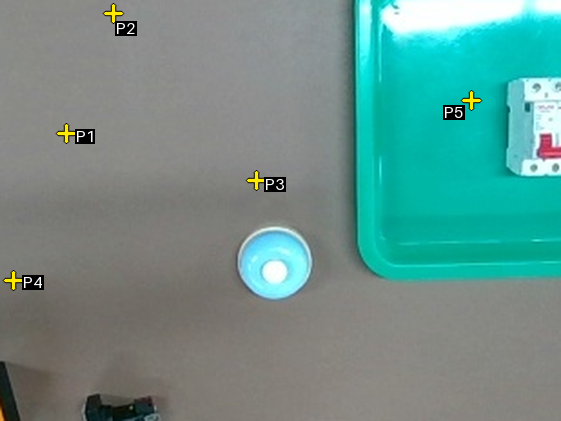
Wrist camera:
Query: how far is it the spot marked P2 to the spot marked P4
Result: About 9.9 in
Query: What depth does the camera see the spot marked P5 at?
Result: About 23.4 in
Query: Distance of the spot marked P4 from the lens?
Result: About 24.7 in
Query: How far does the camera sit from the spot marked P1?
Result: About 23.8 in
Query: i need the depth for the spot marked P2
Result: About 23.0 in
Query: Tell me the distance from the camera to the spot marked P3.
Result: About 24.0 in
